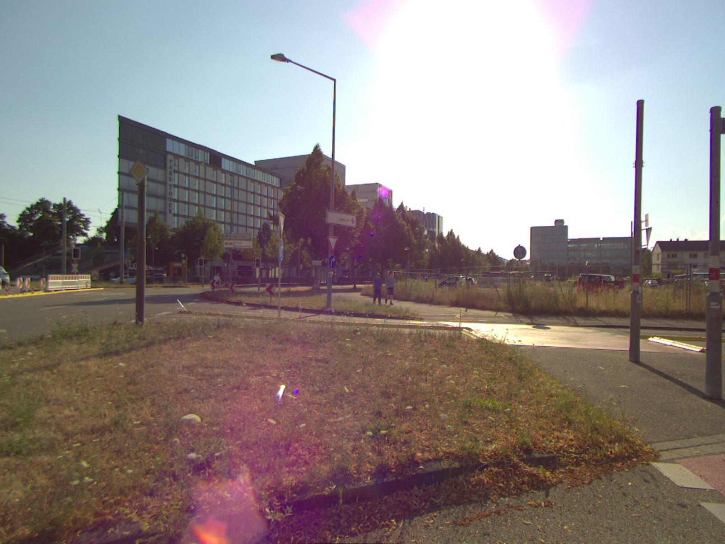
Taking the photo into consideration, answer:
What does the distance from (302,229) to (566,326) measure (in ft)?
111

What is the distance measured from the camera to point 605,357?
26.2 feet

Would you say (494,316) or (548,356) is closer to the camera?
(548,356)

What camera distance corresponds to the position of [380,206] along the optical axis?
217 ft

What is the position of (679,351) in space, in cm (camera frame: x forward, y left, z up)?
(880, -609, -147)

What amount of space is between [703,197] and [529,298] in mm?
13252

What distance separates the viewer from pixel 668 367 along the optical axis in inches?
285

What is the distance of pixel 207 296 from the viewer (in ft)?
74.7

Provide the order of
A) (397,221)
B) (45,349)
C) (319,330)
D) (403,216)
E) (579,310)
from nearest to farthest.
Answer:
(45,349), (319,330), (579,310), (397,221), (403,216)

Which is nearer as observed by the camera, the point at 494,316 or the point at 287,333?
the point at 287,333

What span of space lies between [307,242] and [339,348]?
38.7 m

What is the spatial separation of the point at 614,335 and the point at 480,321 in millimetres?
3818

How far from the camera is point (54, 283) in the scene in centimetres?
2890

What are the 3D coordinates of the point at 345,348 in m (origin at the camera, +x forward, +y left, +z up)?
(7.46, 0.29, -1.23)

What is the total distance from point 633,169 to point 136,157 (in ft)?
34.5

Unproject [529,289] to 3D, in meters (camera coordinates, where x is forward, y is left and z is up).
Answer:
(19.65, -7.24, -0.72)

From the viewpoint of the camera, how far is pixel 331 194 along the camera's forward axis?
46622 mm

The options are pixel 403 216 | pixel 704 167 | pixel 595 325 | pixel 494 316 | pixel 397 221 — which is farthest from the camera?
pixel 403 216

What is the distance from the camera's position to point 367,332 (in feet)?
30.1

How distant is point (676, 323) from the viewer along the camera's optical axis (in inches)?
582

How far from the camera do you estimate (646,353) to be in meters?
8.47

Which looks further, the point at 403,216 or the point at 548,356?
the point at 403,216

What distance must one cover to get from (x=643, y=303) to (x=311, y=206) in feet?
106
